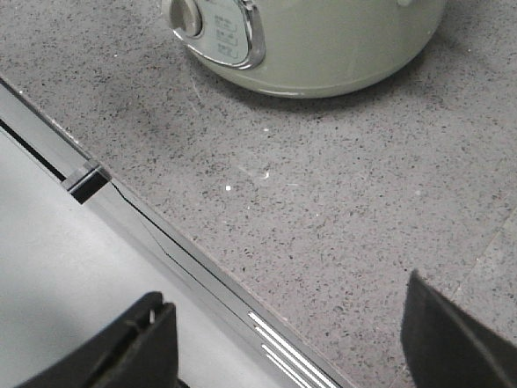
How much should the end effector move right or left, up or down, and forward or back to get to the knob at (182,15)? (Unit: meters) left: 0.072, up: 0.085 and forward: 0.233
